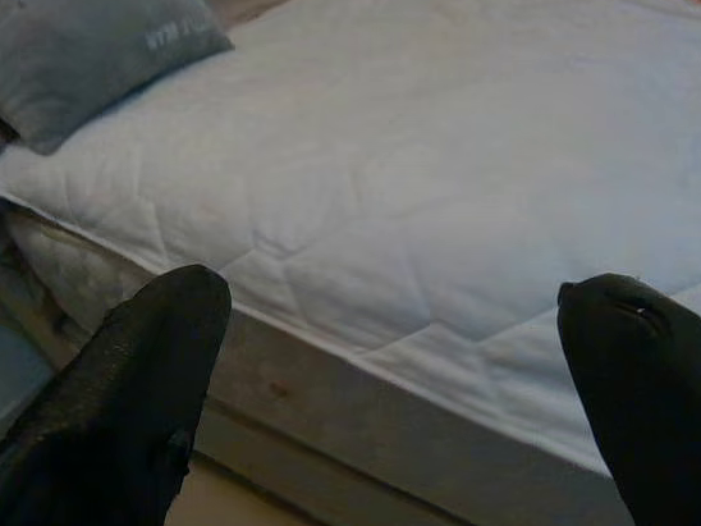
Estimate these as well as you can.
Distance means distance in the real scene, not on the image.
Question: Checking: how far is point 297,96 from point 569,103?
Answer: 33.0 cm

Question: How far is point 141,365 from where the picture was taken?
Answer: 6.6 cm

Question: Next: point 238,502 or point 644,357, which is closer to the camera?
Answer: Point 644,357

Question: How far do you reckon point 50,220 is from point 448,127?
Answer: 52.8 cm

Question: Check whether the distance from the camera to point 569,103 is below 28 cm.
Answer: No

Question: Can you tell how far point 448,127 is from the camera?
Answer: 52.9 cm

